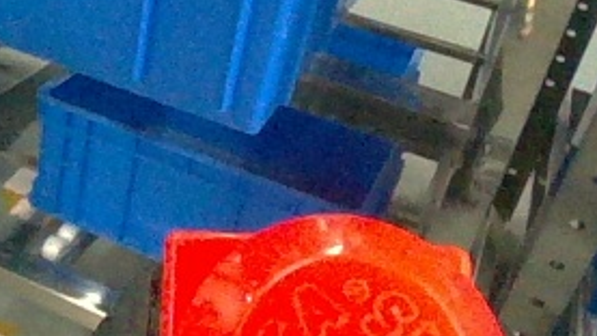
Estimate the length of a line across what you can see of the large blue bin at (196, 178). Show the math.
Real size ≈ 43.0 cm
Endpoints: (41, 154), (384, 207)
Size in pixels = √((384 − 41)² + (207 − 154)²) = 347 px
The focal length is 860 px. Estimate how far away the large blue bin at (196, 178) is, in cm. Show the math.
Depth = focal length × real size ÷ size in pixels = 860 × 43.0 ÷ 347 = 106.6 cm
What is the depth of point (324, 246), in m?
0.079
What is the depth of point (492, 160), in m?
0.722
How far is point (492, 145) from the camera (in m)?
0.707
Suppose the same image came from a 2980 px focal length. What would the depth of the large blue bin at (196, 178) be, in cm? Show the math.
Depth = focal length × real size ÷ size in pixels = 2980 × 43.0 ÷ 347 = 369.3 cm
